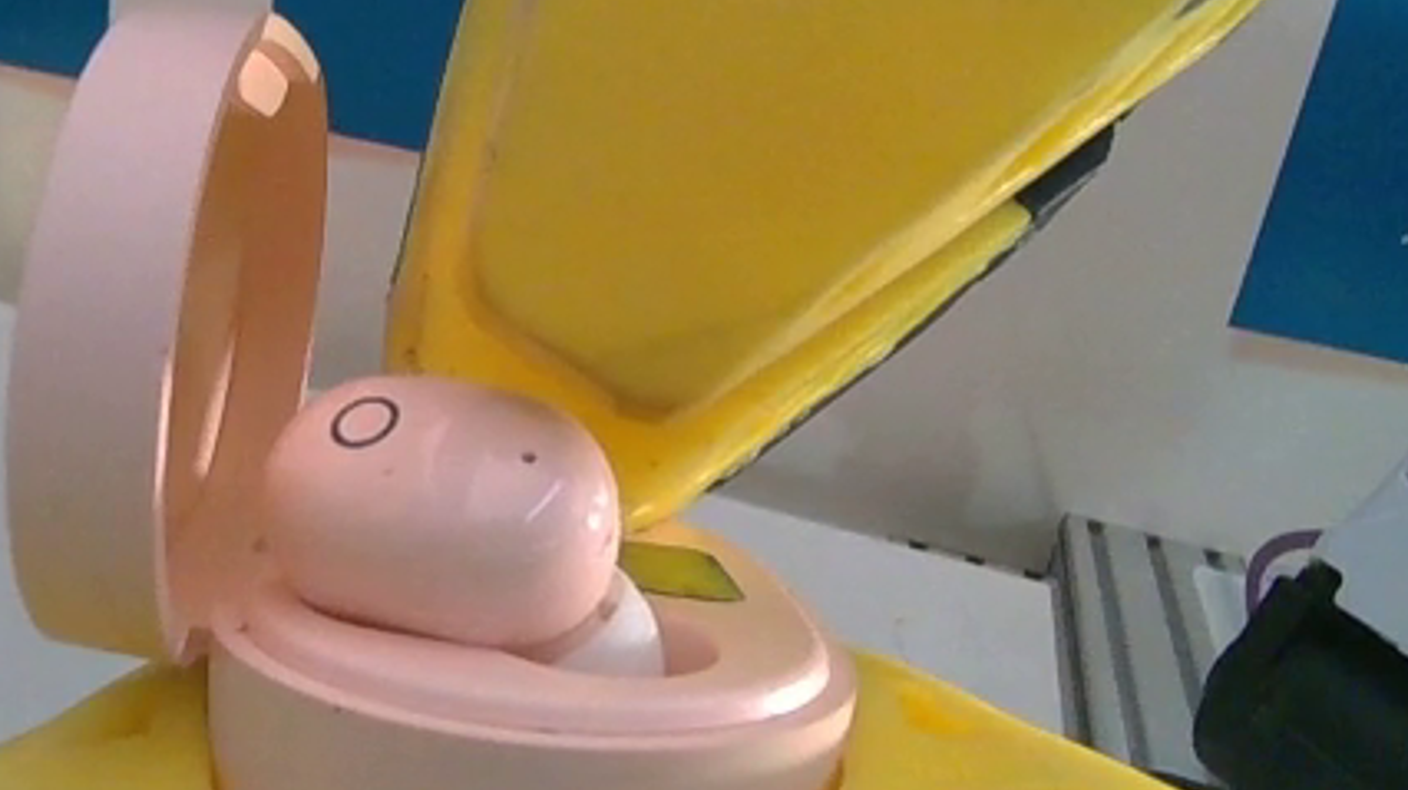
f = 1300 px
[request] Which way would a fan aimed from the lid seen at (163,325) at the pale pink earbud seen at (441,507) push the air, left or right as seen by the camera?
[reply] Right.
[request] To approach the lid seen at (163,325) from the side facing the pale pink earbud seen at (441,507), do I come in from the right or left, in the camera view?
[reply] Right.
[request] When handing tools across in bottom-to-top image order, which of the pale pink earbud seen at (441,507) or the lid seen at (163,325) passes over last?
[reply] The lid.
